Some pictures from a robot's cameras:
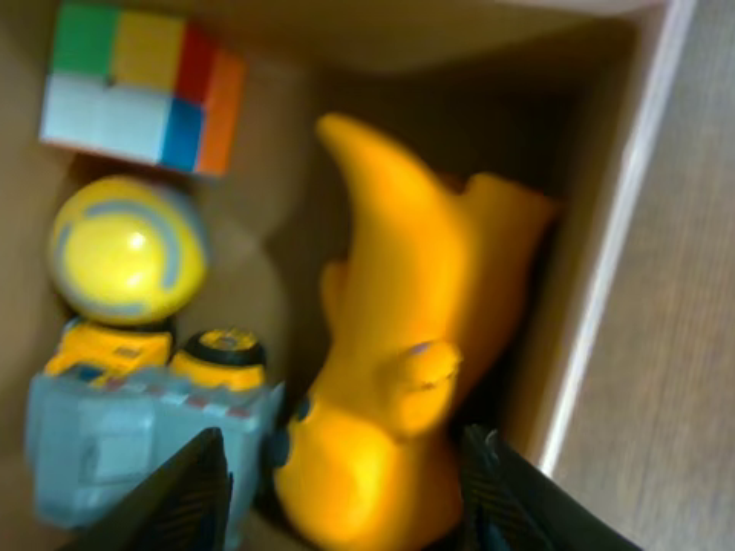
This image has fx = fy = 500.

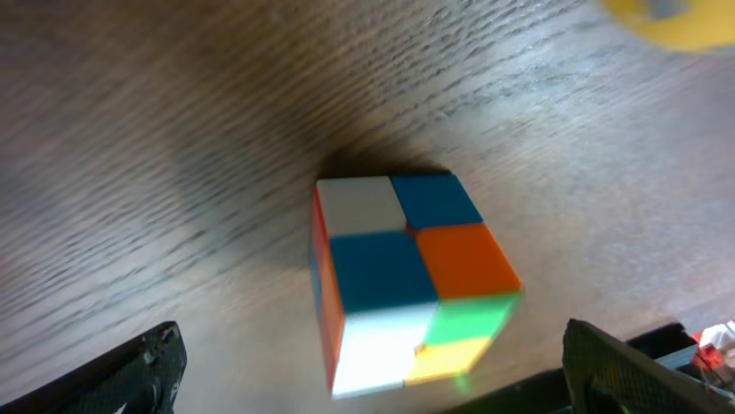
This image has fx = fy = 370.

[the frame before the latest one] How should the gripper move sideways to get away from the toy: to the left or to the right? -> right
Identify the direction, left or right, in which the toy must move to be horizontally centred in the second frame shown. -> left
